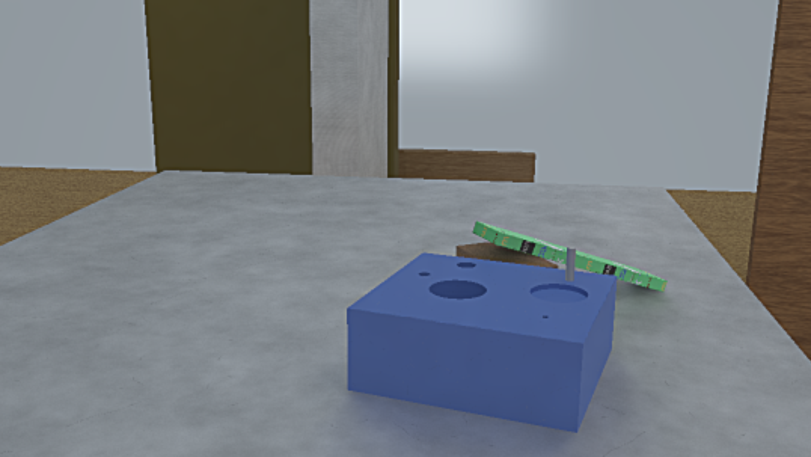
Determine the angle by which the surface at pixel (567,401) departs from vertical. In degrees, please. about 0 degrees
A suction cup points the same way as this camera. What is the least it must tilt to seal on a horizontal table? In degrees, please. about 75 degrees
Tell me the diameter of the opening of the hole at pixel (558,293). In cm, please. about 4.1 cm
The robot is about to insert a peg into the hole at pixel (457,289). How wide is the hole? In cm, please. about 4.2 cm
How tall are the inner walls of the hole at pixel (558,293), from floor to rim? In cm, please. about 0.4 cm
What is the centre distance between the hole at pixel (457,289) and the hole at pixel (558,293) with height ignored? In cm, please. about 7.2 cm
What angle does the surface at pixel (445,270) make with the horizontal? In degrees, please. about 0 degrees
